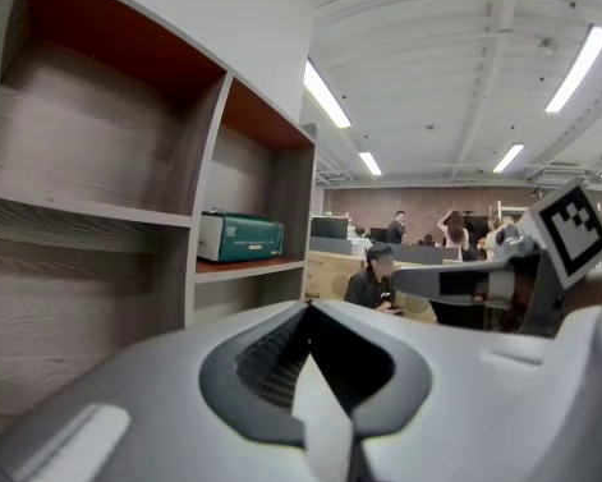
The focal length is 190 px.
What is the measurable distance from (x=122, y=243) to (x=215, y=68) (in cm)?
28.4

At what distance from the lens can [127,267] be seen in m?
0.238

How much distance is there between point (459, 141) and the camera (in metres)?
2.534

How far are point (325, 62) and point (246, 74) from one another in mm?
1920

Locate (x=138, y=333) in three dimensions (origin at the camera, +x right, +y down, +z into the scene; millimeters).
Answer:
(-269, 166, 260)

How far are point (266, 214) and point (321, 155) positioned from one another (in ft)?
12.288

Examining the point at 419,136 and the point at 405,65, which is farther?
the point at 419,136

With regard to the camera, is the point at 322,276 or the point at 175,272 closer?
the point at 175,272

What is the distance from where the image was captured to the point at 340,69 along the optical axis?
1.583 metres

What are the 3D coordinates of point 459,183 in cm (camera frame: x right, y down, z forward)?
(382.7, -124.4, 371.2)

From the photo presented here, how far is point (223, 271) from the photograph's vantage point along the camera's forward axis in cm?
24.3

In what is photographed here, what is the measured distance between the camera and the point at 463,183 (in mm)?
3674

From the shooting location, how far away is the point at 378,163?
3.999 meters

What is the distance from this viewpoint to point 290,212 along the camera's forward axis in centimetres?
43.8

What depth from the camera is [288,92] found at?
0.487m

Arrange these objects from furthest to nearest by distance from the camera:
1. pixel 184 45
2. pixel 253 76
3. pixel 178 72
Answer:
1. pixel 253 76
2. pixel 178 72
3. pixel 184 45

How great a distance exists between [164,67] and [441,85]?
2738 millimetres

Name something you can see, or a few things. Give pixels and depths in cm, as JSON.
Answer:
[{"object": "tissue pack", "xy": [239, 237], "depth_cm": 29.8}]
